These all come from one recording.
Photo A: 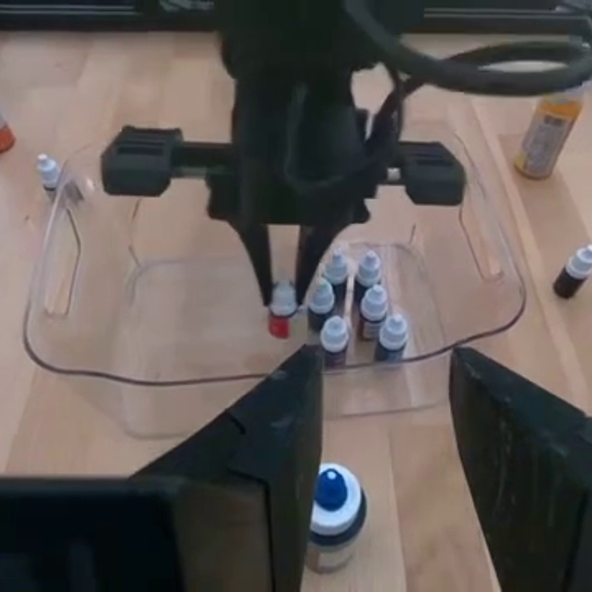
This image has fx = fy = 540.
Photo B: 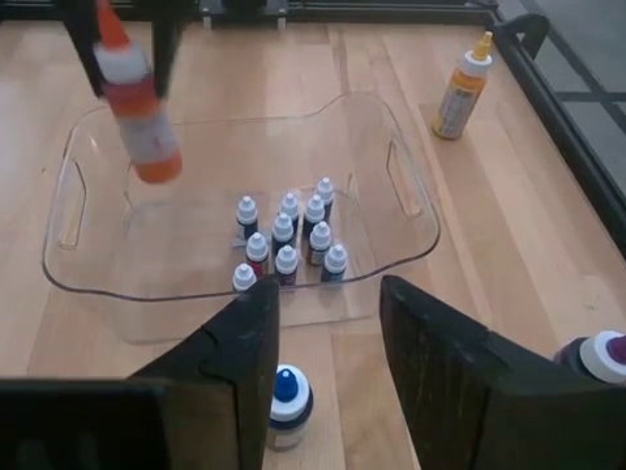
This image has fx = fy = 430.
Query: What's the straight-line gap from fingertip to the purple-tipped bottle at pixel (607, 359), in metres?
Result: About 0.237 m
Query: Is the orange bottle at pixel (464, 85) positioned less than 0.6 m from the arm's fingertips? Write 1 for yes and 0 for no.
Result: 1
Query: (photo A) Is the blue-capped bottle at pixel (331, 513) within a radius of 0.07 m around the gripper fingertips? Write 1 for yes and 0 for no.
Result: 0
